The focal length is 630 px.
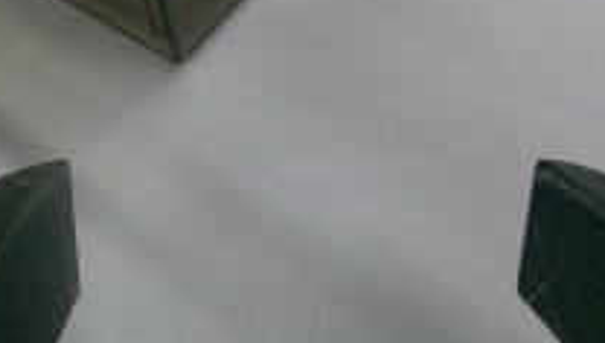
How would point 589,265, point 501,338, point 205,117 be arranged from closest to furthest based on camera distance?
point 589,265
point 501,338
point 205,117

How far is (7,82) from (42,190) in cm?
8.5

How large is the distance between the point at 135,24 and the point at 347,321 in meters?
0.086

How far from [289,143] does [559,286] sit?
0.235ft

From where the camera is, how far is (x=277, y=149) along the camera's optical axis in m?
0.146

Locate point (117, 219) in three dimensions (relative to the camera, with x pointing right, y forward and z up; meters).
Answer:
(-0.041, 0.138, -0.011)

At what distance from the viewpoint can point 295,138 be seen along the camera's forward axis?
0.148 metres

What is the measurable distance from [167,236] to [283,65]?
0.051 metres

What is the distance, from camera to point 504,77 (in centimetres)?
15.6

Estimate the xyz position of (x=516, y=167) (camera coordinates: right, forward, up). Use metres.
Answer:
(0.047, 0.146, 0.001)

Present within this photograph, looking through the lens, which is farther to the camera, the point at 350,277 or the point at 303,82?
the point at 303,82

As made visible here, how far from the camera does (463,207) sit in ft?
0.463

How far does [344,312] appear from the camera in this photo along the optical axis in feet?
0.428

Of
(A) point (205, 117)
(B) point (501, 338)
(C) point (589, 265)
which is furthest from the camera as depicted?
(A) point (205, 117)

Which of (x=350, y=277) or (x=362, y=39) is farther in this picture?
(x=362, y=39)

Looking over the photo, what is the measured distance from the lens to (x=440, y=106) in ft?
0.499

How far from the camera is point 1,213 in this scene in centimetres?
7.5

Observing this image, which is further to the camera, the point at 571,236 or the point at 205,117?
the point at 205,117

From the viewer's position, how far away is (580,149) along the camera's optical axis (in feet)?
0.485

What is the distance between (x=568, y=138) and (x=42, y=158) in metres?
0.122

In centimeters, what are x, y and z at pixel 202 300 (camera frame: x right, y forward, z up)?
(-2.1, 13.0, -2.7)

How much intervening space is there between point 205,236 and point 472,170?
0.201ft

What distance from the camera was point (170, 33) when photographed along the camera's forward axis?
14.5cm
